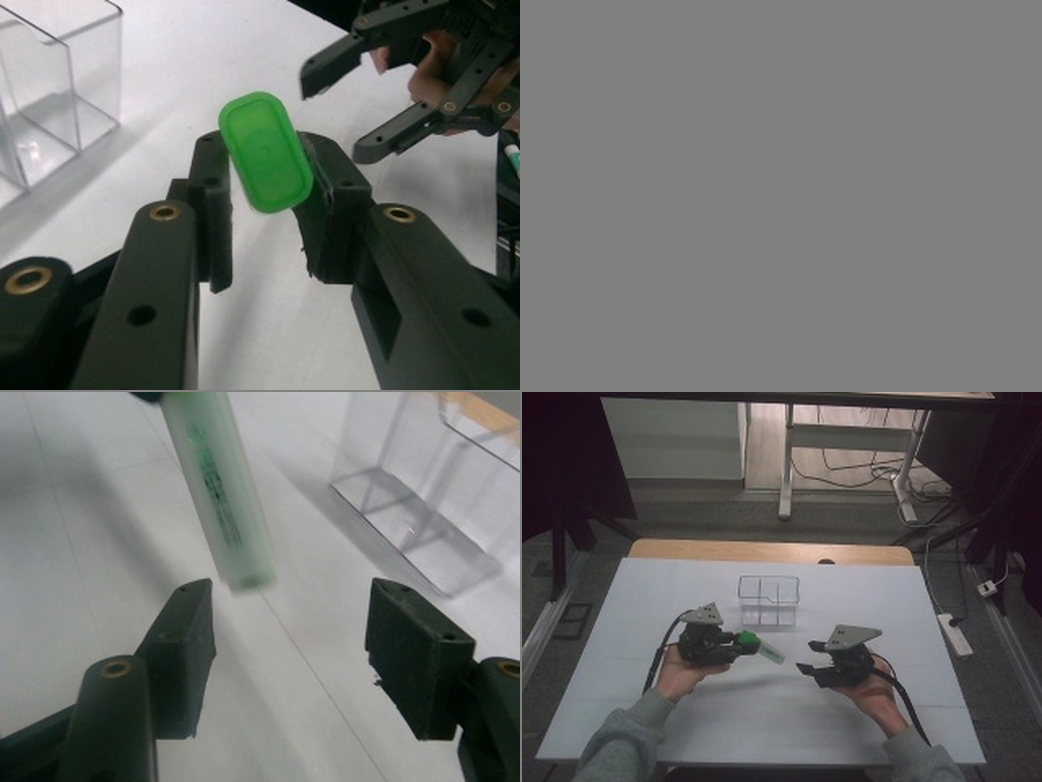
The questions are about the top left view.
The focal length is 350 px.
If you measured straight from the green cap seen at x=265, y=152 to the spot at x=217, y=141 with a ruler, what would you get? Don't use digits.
Two centimetres.
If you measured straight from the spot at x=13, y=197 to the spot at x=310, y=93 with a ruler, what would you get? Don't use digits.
Eighteen centimetres.
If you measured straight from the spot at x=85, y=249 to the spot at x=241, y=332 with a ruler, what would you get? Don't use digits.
Ten centimetres.
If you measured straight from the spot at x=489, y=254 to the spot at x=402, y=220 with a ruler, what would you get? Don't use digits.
Twenty-seven centimetres.
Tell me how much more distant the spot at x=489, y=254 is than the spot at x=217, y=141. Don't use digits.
Nineteen centimetres.
